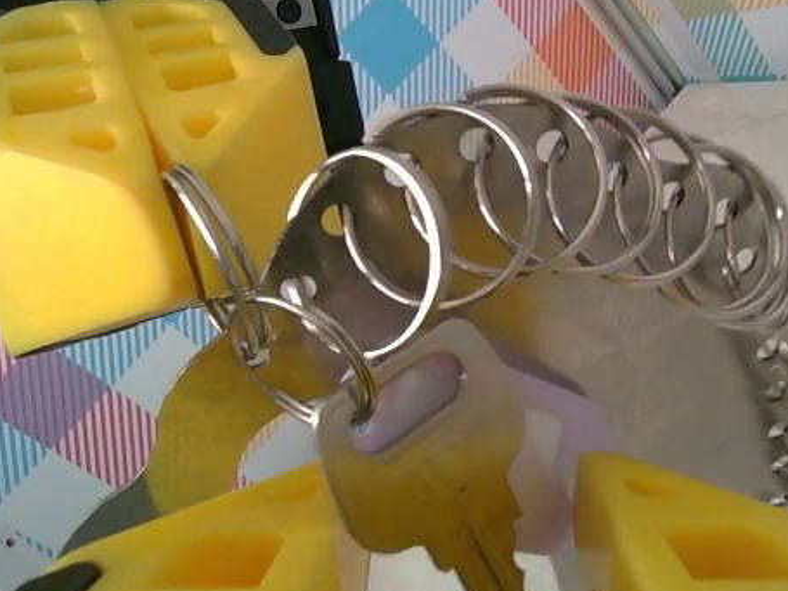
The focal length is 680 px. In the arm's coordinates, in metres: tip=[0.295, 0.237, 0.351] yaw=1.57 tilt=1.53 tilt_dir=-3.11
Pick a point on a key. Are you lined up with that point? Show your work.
Key: at (435, 479)
Spot straight below the gripper: (470, 487)
Error right in the image ≈ 0.004 m
Error up in the image ≈ -0.009 m
Image right, in the arm's axes = (cos(yaw), sin(yaw)) = (cos(1.57), sin(1.57)) = (0.001, 1.000)
Image up, in the arm's axes = (-sin(yaw), cos(yaw)) = (-1.000, 0.001)
Move = error right × image right + error up × image up = 0.004 × (0.001, 1.000) + (-0.009) × (-1.000, 0.001) = (0.009, 0.004) m
Target = tip + move = (0.295, 0.237) + (0.009, 0.004) = (0.304, 0.241) m
Length of the move = √(0.009² + 0.004²) = 0.010 m
Lined up (within 0.02 m)? 0.010 < 0.02, so yes
